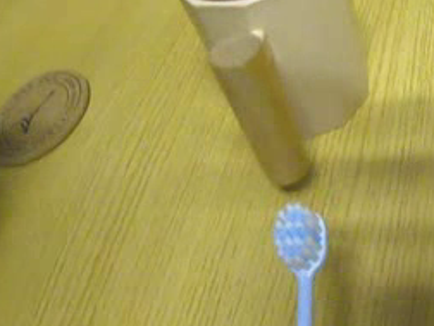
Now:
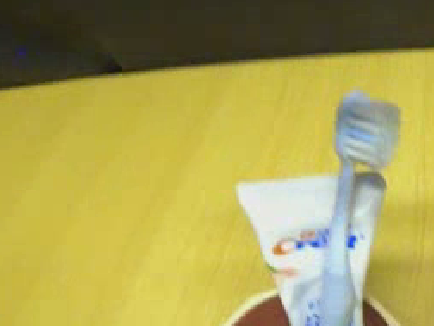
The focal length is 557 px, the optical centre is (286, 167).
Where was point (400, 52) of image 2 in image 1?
out of view
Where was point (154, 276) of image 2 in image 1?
[145, 18]
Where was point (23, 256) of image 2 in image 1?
[30, 30]
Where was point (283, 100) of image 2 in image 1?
out of view
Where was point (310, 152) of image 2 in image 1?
out of view
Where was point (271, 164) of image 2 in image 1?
out of view
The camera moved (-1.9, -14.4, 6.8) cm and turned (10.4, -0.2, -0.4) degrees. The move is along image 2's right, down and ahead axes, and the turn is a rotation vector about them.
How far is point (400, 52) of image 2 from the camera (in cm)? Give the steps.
Same point in image 1: out of view, so can't triangulate
Depth ≈ 48.6 cm
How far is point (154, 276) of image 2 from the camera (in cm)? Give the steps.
Same point in image 1: (145, 18)
Lens distortion: too large to triangulate
Depth ≈ 37.2 cm
